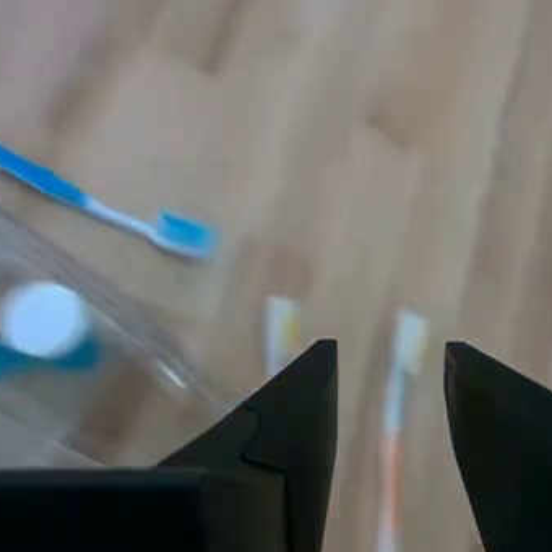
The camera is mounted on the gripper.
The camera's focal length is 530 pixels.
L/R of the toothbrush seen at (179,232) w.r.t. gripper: left
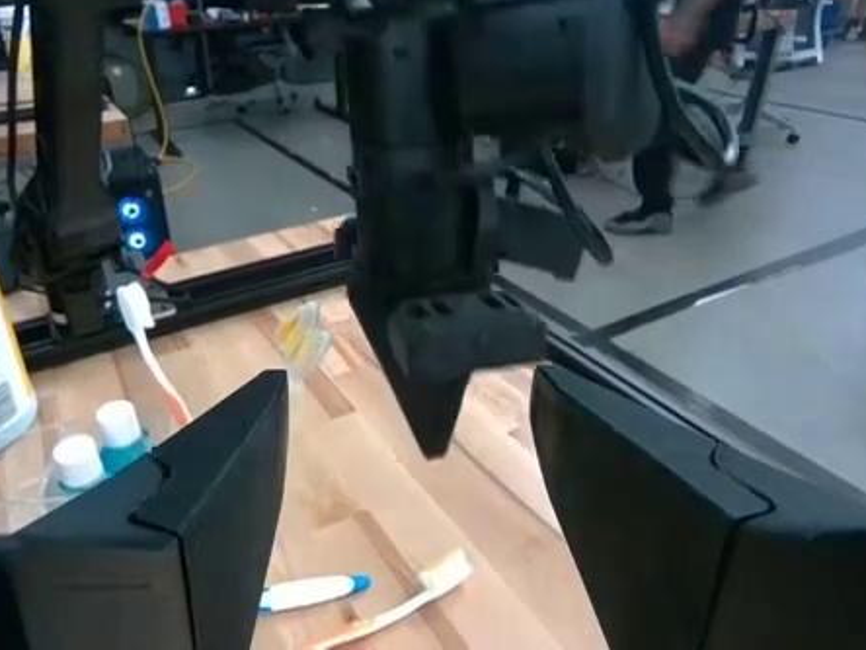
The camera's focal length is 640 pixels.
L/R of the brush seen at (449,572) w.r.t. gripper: right
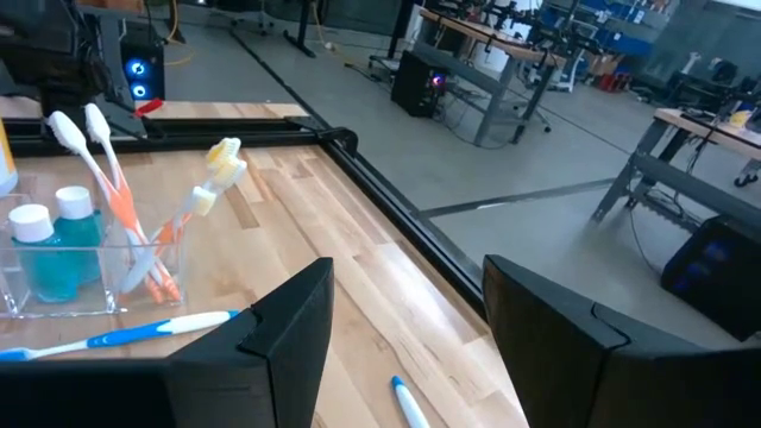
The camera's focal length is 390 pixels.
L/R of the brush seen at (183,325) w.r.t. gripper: left
